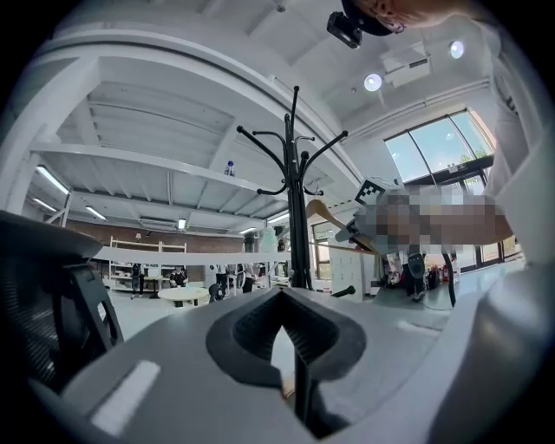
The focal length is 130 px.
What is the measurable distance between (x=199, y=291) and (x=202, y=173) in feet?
8.240

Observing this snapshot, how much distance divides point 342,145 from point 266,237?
14.740 ft

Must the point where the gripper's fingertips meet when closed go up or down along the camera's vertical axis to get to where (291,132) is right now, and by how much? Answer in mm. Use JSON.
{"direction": "up", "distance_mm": 390}

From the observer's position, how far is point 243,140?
4.838ft

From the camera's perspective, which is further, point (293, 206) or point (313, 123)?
point (313, 123)

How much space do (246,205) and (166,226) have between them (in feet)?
12.612

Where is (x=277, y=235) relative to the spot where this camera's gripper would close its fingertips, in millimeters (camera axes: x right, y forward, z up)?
(-20, 749, -41)

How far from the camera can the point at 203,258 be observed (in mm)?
487

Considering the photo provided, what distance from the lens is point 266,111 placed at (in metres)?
0.915

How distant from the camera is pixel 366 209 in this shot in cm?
24.7

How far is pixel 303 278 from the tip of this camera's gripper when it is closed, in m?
0.232

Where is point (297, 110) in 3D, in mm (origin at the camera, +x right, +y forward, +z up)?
(198, 1122, 1161)

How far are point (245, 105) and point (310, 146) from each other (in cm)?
79.3

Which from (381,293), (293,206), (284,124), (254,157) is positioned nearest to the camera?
(293,206)

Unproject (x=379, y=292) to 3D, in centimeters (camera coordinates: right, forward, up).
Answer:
(223.5, 227.6, -159.4)

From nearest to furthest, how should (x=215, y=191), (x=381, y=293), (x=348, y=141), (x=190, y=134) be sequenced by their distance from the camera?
(x=215, y=191)
(x=190, y=134)
(x=381, y=293)
(x=348, y=141)

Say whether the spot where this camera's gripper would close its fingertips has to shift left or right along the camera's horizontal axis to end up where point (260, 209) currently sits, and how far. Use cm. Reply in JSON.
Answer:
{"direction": "left", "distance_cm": 17.3}

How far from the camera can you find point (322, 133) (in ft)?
4.634

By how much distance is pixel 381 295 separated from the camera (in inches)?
83.16

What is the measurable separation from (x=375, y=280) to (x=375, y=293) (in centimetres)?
36.7

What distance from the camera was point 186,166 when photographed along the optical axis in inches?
20.06

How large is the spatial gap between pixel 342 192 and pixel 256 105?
2.802 m

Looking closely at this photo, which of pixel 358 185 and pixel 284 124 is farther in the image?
pixel 358 185

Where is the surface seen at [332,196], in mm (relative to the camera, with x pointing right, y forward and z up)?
(1404, 3251, 651)

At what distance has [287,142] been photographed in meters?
0.435

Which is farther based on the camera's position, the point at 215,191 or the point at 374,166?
the point at 374,166

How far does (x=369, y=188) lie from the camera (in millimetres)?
244
